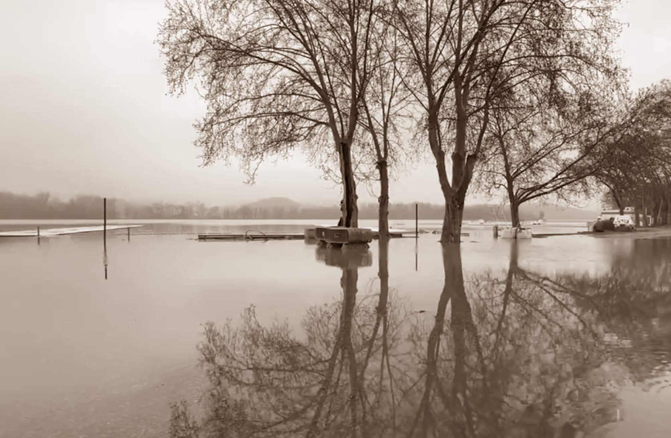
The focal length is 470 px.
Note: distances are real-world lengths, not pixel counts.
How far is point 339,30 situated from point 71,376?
21596mm

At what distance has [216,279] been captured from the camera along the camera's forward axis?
34.7ft

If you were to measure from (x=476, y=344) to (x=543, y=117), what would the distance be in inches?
805

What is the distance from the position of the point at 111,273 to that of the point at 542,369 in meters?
10.9

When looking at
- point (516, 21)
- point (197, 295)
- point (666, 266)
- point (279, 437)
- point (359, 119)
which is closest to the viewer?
point (279, 437)

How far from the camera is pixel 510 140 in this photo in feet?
98.6

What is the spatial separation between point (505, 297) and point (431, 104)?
48.9 feet

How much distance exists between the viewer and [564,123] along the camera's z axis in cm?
2244

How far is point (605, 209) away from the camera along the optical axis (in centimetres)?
7225

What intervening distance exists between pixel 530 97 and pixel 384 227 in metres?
11.0

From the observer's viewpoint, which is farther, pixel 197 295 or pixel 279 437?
pixel 197 295

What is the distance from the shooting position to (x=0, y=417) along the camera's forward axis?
3268 mm

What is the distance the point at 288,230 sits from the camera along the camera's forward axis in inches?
1773

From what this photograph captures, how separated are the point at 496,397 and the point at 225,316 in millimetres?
4120

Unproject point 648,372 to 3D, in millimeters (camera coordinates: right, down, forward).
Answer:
(2673, 1310, 4016)

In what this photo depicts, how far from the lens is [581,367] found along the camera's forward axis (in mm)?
4164

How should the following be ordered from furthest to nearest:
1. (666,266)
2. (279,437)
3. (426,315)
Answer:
(666,266) → (426,315) → (279,437)

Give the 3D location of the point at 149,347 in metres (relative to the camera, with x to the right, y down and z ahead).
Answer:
(-2.01, 1.39, 5.08)

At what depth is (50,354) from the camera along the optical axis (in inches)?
192

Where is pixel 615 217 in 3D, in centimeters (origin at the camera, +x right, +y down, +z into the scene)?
(2641, -17, 4444)

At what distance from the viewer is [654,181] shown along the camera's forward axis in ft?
135

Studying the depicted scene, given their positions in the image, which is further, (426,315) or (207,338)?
(426,315)
